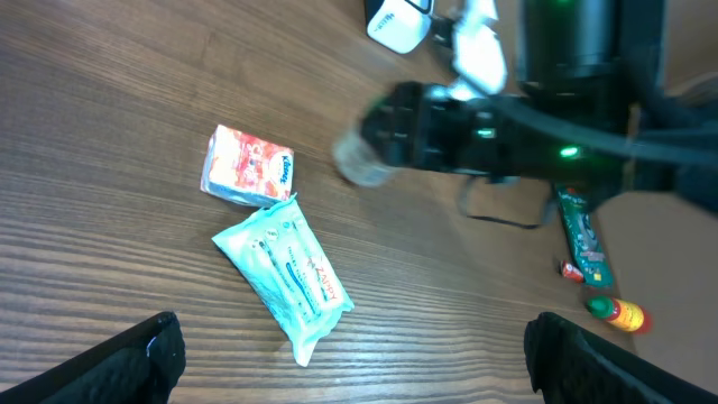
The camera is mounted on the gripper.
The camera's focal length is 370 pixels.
Compute the depth of the spot at <578, 46> in camera coordinates. I need it in millimetres. Reply in plain English.

The depth of the spot at <578, 46> is 194 millimeters.

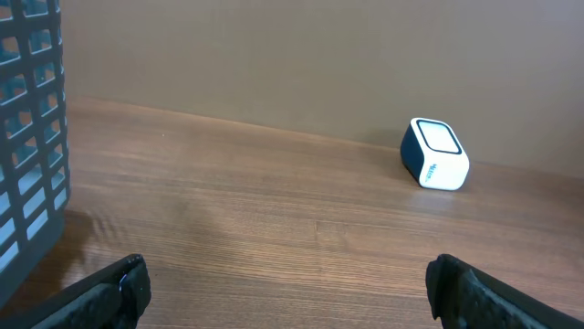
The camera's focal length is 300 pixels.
Compute the depth of the spot at <347, 100> in camera coordinates. I need it in millimetres. Reply in plain English.

The depth of the spot at <347, 100> is 599 millimeters.

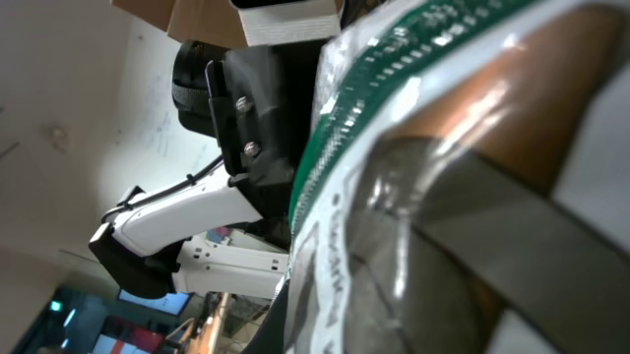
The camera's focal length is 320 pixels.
Compute the depth of the spot at <20, 271> in camera coordinates. I need it in millimetres. Reply in plain English.

The depth of the spot at <20, 271> is 2810 millimeters.

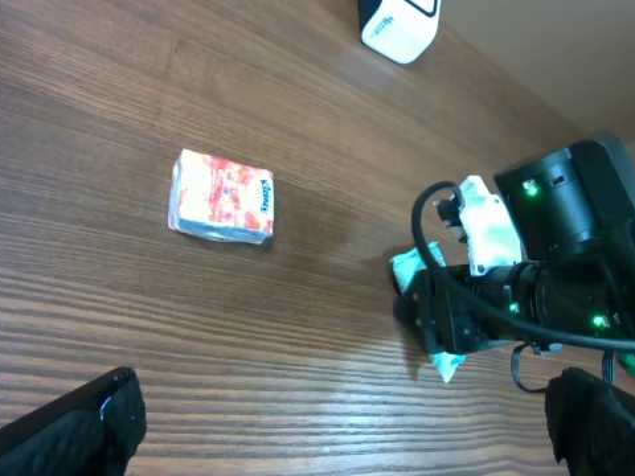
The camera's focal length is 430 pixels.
Compute the depth of the spot at <351, 307> in camera coordinates. I need it in millimetres. Reply in plain English.

The depth of the spot at <351, 307> is 381 millimeters.

